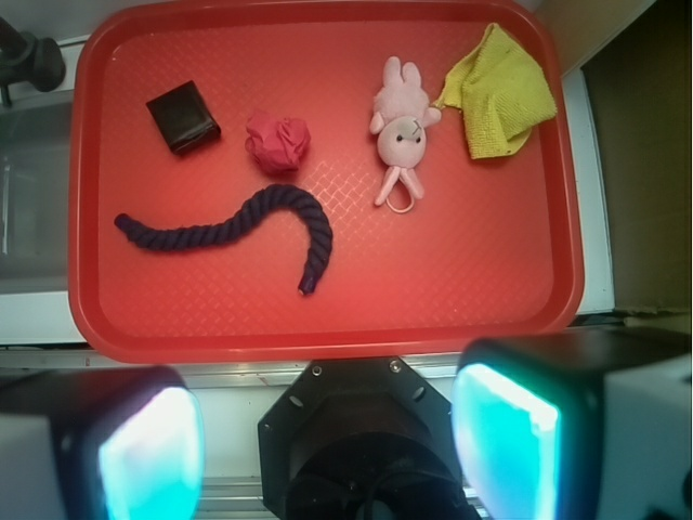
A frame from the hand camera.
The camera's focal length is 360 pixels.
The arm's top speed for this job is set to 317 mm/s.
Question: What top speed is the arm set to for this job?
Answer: The arm's top speed is set to 317 mm/s.

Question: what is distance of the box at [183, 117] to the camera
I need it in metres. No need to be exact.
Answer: 0.27 meters

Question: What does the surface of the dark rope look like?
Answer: Twisted, spiralling strands

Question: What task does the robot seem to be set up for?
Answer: Probably picking up small objects

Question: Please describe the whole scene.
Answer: A red tray holds a small black block, a crumpled pinkish-red item, a dark twisted rope, a pink bunny toy and a yellow cloth. Two gripper fingers with glowing blue-green faces reach in from the bottom of the view. A grey basin and a dark tap-like fitting are partly visible on the left.

